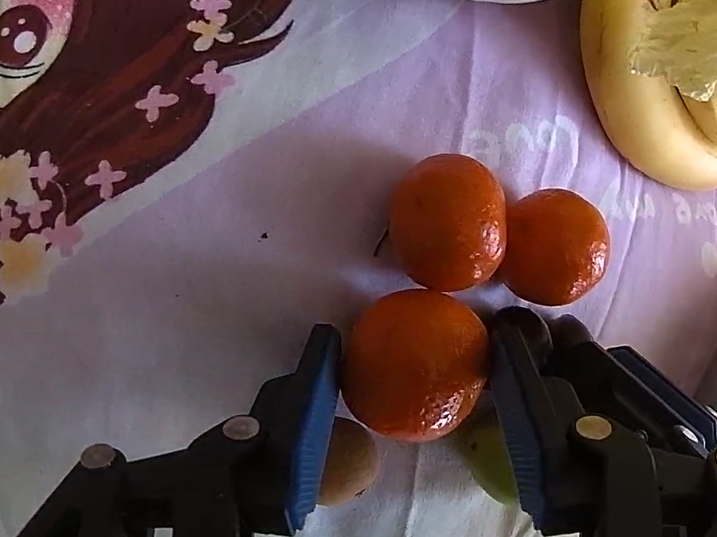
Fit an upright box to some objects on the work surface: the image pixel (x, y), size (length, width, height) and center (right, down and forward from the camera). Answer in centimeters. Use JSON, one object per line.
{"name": "brown round fruit", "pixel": [447, 219], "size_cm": [3.6, 2.7, 2.7], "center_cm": [2.1, -1.3, 13.0]}

